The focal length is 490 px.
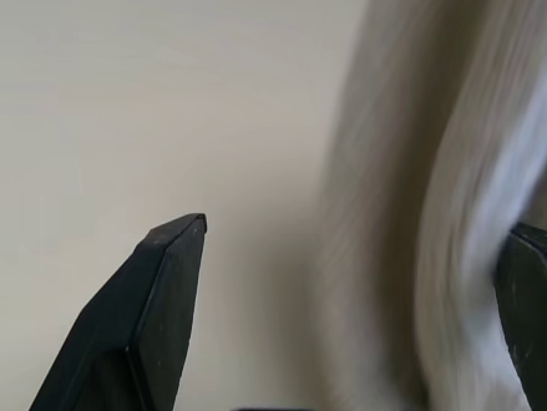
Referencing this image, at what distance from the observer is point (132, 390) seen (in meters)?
0.083

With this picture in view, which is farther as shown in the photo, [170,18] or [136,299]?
[170,18]

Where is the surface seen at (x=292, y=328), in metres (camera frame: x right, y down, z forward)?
(0.012, 0.077, 0.312)

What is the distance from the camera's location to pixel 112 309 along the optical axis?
0.085 meters

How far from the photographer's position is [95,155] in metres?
0.381

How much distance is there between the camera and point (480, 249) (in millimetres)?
108

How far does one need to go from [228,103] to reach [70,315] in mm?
242

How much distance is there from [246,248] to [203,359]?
0.086 meters

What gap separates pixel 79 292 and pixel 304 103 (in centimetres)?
27.8

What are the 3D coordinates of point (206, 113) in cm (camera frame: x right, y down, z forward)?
(-6.0, -8.2, 44.2)

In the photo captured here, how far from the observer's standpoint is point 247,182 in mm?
393

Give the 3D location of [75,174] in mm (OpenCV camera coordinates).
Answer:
(-144, -22, 364)

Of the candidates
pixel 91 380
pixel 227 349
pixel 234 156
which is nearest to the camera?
pixel 91 380

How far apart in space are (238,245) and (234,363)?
85 millimetres

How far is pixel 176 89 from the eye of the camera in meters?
0.457

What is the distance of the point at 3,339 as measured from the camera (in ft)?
0.904

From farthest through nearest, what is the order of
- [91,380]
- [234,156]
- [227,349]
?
[234,156] > [227,349] > [91,380]

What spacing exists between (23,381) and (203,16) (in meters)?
0.433

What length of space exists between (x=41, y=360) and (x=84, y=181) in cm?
13.6

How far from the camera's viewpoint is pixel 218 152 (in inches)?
16.15

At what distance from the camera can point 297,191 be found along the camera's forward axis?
0.397m

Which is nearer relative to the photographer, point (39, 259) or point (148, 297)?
point (148, 297)

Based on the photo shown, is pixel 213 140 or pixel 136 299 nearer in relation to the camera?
pixel 136 299
